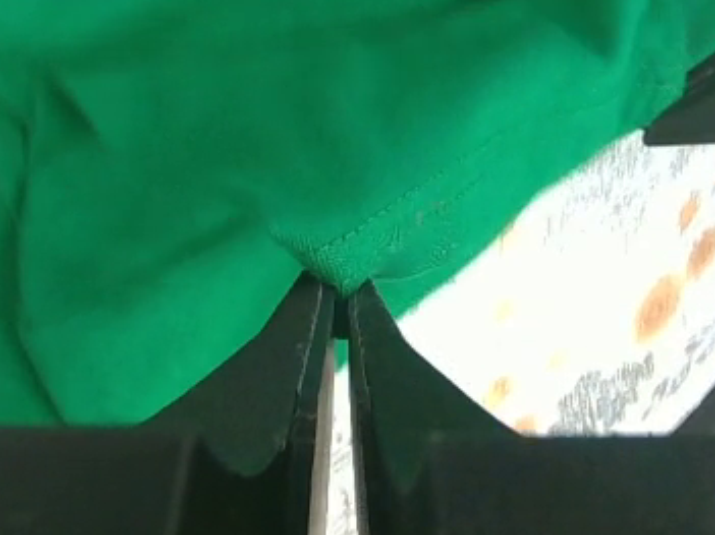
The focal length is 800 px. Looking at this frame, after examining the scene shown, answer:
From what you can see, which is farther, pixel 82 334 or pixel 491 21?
pixel 491 21

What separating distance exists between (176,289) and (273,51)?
0.067 metres

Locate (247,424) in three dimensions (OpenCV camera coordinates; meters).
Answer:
(-0.011, 0.015, 0.080)

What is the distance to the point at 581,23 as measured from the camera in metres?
0.221

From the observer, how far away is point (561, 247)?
33.8 cm

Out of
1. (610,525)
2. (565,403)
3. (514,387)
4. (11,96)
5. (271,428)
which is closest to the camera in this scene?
(610,525)

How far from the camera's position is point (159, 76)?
0.191 m

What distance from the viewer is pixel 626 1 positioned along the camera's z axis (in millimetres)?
216

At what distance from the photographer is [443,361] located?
318mm

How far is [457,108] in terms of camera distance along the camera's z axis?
20.5 cm

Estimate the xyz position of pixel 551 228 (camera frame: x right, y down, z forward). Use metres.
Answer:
(0.079, -0.016, 0.329)

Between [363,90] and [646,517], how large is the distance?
0.180 metres

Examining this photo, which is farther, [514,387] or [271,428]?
[514,387]

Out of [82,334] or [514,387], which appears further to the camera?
[514,387]

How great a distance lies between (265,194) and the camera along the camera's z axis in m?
0.199

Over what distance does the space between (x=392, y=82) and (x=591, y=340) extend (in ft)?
0.726

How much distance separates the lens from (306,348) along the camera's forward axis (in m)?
0.104

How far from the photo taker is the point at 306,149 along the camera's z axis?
0.645ft

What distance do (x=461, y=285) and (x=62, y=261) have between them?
159mm

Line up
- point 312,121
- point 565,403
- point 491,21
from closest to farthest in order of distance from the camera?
point 312,121
point 491,21
point 565,403

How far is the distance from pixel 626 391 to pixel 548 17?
26.1 cm

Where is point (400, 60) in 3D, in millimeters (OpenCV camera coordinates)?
(11, -56, 212)

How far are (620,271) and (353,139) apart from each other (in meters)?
0.221
